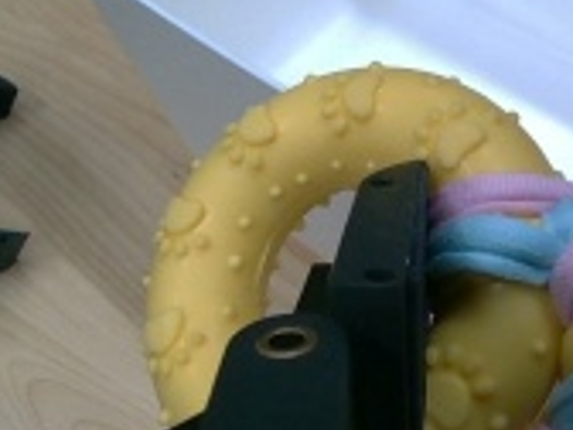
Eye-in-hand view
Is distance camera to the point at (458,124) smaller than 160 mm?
yes
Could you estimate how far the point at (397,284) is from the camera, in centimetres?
I'd estimate 7.1 cm.
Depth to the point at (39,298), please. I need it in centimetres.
The camera is 36.7 cm from the point at (39,298).
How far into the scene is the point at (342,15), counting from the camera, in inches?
Somewhere near 15.9 in.
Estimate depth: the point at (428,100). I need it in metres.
I'd estimate 0.108 m.
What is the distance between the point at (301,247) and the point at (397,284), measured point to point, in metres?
About 0.273 m apart.
